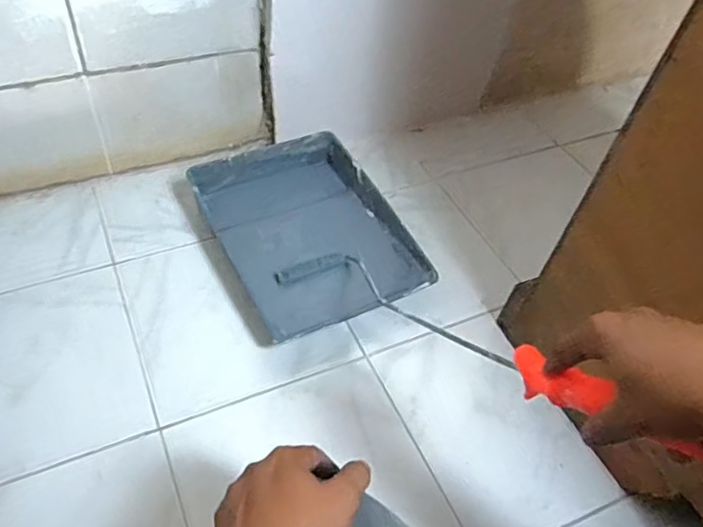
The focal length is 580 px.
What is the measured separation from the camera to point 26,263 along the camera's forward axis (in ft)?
2.944

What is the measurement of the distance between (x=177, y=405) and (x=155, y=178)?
0.474m

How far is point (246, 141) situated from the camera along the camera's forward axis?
3.721 feet

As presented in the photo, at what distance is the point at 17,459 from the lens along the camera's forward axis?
69.6 centimetres

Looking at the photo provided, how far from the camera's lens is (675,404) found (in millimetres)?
359

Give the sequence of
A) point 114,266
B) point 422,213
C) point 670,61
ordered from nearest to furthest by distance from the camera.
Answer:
point 670,61
point 114,266
point 422,213

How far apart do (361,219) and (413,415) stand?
362mm

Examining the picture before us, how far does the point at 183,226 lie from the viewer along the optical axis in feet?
3.218

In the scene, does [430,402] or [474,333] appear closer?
[430,402]

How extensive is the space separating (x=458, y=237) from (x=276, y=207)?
1.075 ft

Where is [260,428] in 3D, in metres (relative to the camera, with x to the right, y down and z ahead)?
(-0.124, 0.219, 0.766)

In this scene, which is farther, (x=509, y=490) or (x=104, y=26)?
(x=104, y=26)

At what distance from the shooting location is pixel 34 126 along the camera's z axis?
0.920 meters

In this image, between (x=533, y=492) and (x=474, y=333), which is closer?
(x=533, y=492)

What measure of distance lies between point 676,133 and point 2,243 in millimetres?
951

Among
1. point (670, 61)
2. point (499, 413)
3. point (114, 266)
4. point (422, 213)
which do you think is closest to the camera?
point (670, 61)

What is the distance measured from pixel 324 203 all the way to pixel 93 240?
404mm

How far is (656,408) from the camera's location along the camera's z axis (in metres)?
0.374

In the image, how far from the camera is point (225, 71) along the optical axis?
0.995m

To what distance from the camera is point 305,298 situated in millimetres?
863

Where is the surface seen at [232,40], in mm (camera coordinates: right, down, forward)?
(-201, -371, 949)

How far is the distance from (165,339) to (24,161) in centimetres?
42.8

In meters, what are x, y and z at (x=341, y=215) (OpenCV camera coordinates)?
(-0.021, -0.084, 1.024)
